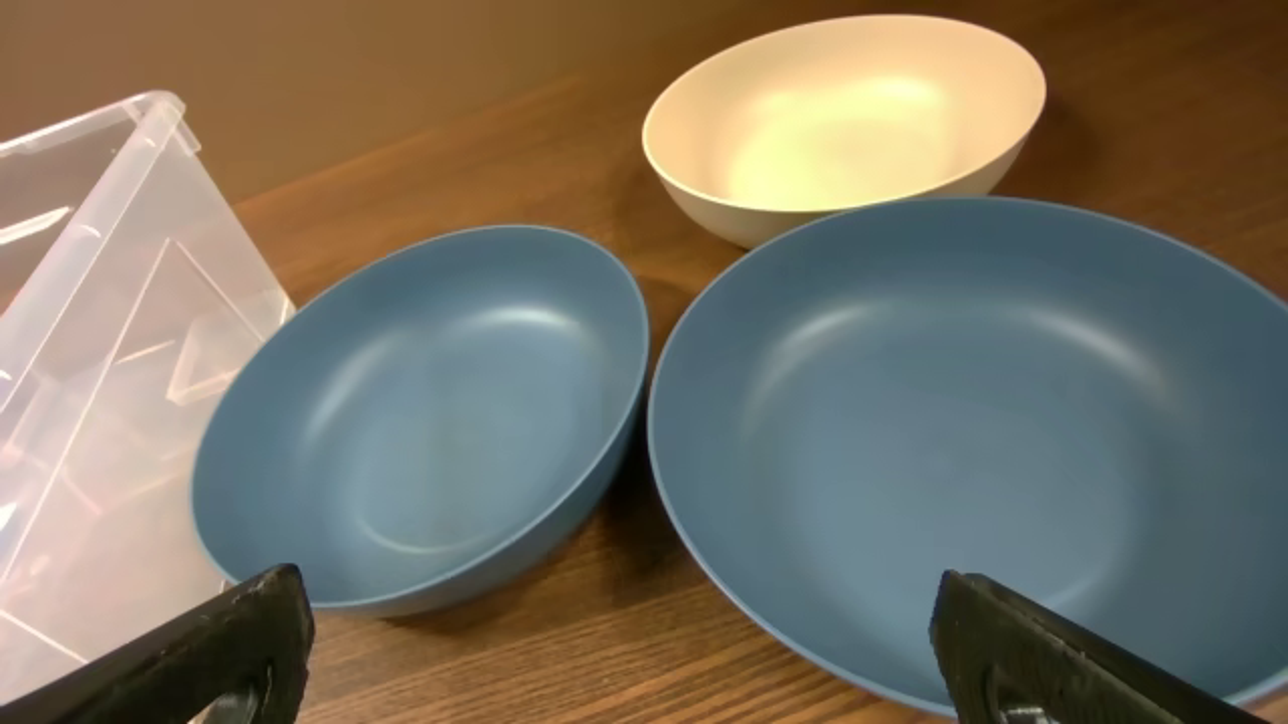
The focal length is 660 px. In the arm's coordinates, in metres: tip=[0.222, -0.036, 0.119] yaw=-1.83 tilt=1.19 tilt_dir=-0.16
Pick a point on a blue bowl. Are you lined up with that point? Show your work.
Blue bowl: at (413, 445)
Going straight down, the gripper lands: below the image
Error right in the image ≈ -0.142 m
Error up in the image ≈ 0.141 m
Image right, in the arm's axes = (cos(yaw), sin(yaw)) = (cos(-1.83), sin(-1.83)) = (-0.256, -0.967)
Image up, in the arm's axes = (-sin(yaw), cos(yaw)) = (0.967, -0.256)
Move = error right × image right + error up × image up = -0.142 × (-0.256, -0.967) + 0.141 × (0.967, -0.256) = (0.173, 0.101) m
Goal = tip + move = (0.222, -0.036) + (0.173, 0.101) = (0.395, 0.065) m
Distance to move = √(0.173² + 0.101²) = 0.200 m
Lined up (within 0.02 m)? 0.200 ≥ 0.02, so no
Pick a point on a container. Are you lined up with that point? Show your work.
Container: at (145, 302)
Going straight down, the gripper lands: below the image
Error right in the image ≈ -0.229 m
Error up in the image ≈ 0.166 m
Image right, in the arm's axes = (cos(yaw), sin(yaw)) = (cos(-1.83), sin(-1.83)) = (-0.256, -0.967)
Image up, in the arm's axes = (-sin(yaw), cos(yaw)) = (0.967, -0.256)
Move = error right × image right + error up × image up = -0.229 × (-0.256, -0.967) + 0.166 × (0.967, -0.256) = (0.219, 0.179) m
Goal = tip + move = (0.222, -0.036) + (0.219, 0.179) = (0.441, 0.143) m
Distance to move = √(0.219² + 0.179²) = 0.283 m
Lined up (within 0.02 m)? 0.283 ≥ 0.02, so no
